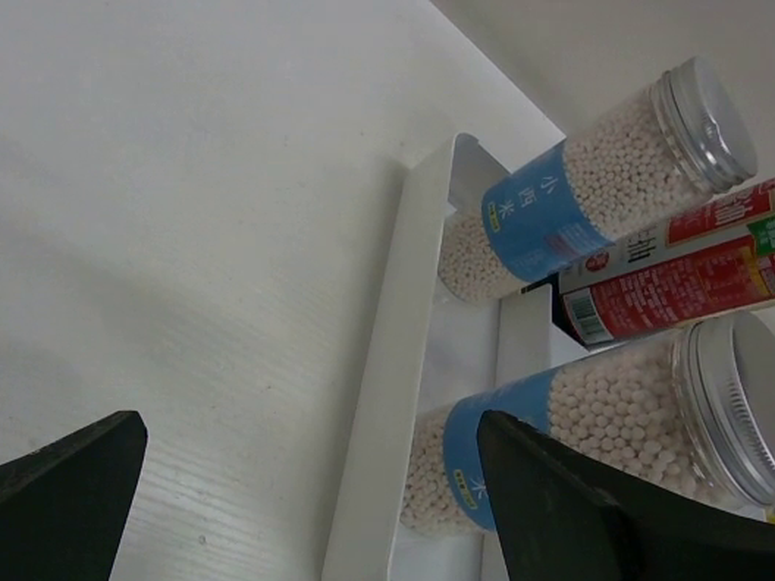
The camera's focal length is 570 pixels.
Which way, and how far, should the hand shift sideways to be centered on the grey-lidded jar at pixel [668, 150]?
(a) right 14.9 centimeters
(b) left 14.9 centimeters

a

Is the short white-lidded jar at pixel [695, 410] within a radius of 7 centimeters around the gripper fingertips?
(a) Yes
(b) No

b

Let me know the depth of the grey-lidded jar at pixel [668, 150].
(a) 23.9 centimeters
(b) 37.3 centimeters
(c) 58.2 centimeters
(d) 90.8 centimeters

a

